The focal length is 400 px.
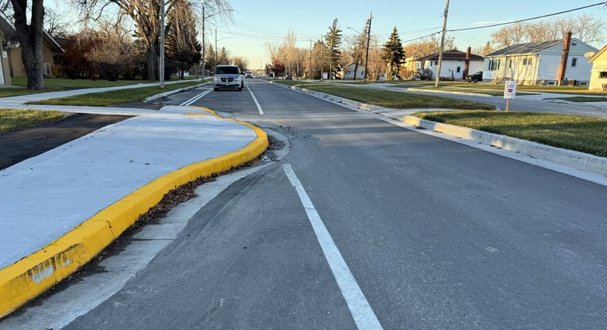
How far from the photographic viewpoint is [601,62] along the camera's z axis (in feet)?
130

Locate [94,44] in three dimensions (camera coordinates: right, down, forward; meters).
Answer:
(-22.07, -12.67, 41.87)

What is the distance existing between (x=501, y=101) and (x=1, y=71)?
32.7 m

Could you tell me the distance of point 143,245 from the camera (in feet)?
12.4

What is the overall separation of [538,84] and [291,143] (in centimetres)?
5273

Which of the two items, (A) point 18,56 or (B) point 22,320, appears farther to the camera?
(A) point 18,56

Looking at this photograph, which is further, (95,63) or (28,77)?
(95,63)

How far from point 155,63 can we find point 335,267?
1936 inches

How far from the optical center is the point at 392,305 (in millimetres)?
2867

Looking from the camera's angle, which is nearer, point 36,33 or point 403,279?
point 403,279

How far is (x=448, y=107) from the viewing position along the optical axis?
18012 millimetres

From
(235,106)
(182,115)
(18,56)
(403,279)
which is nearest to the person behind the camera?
(403,279)

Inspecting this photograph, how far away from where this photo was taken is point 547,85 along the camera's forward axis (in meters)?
50.8

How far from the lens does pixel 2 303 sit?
268cm

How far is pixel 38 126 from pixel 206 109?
7106mm

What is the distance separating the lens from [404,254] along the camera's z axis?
12.1 ft

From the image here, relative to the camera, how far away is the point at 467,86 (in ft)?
154

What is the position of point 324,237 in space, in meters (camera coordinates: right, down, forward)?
(0.21, 0.73, 4.02)

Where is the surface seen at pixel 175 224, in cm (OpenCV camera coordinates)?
(-139, 65, 433)

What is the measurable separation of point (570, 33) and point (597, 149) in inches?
2025

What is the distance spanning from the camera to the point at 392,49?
7948cm

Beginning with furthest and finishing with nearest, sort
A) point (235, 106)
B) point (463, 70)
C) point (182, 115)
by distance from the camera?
point (463, 70) > point (235, 106) > point (182, 115)

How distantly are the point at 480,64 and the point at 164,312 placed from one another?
86.1 meters
